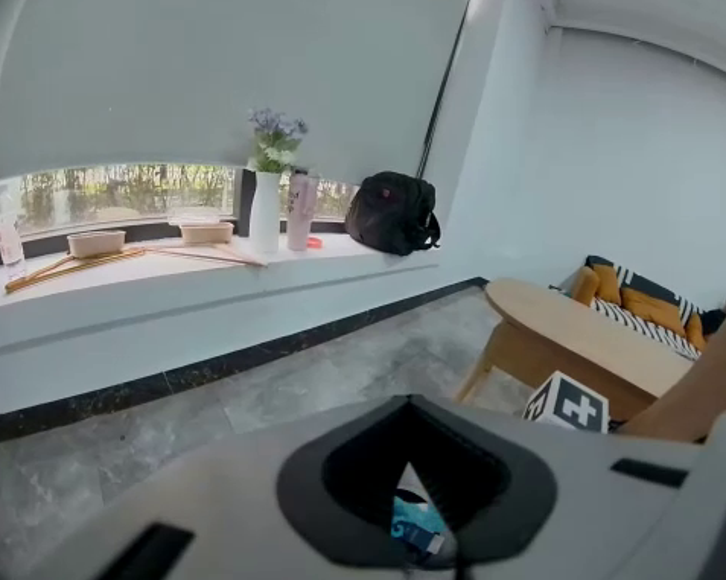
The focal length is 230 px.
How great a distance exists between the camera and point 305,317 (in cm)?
82.7

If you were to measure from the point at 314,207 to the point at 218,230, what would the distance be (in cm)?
31.1

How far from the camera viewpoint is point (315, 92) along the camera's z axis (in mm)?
677

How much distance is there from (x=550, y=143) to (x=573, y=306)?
5.526ft

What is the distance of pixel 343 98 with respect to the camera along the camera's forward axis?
2.451ft

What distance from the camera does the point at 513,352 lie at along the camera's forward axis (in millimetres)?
429

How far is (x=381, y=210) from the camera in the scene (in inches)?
34.76

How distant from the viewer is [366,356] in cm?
92.0

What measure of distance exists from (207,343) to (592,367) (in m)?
0.941

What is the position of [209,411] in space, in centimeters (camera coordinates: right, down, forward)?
(-45.3, 34.4, 57.6)

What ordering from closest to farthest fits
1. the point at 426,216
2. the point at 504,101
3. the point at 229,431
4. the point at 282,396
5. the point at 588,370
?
the point at 588,370 → the point at 229,431 → the point at 282,396 → the point at 426,216 → the point at 504,101

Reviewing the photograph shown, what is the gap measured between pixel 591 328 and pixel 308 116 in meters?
1.131

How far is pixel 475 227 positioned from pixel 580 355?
4.307 feet

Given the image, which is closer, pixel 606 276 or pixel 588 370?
pixel 588 370

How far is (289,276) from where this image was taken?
70.2 cm

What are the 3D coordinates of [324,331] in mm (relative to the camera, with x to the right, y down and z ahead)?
(-155, 165, 928)

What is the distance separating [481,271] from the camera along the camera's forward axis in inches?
76.26

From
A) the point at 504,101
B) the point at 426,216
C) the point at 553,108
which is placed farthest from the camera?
the point at 553,108

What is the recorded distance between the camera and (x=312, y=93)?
0.674 m

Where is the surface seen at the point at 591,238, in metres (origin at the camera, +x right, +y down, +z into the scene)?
(1.759, -0.419, 1.240)

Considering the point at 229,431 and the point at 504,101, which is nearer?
the point at 229,431

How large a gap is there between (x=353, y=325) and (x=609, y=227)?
2.003m
